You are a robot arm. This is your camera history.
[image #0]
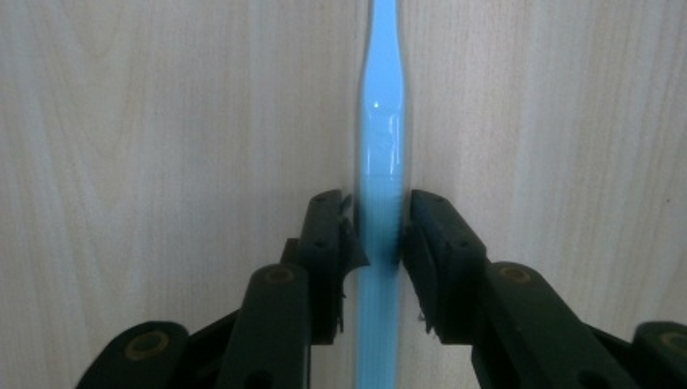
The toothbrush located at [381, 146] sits 95 millimeters from the camera.
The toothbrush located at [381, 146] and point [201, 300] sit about 82 millimeters from each other.
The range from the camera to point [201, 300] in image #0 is 122 millimeters.
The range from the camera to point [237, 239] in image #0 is 117 millimeters.
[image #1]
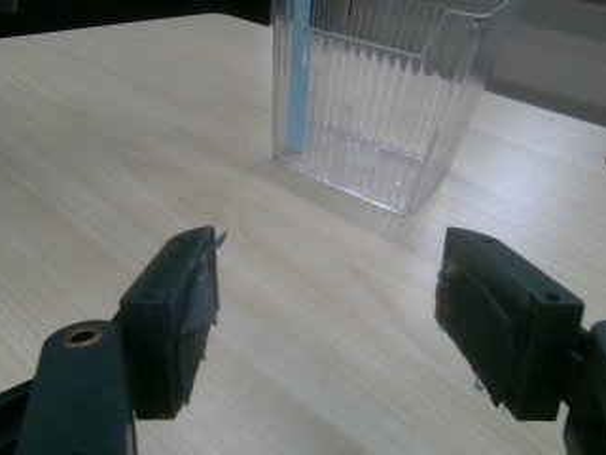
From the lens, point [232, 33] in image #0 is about 104 millimeters away.
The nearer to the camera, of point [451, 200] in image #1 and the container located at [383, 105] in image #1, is the container located at [383, 105] in image #1.
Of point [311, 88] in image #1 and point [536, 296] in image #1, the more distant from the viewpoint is point [311, 88] in image #1.
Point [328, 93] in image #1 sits 218 millimeters from the camera.
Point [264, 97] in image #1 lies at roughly 351 millimeters from the camera.
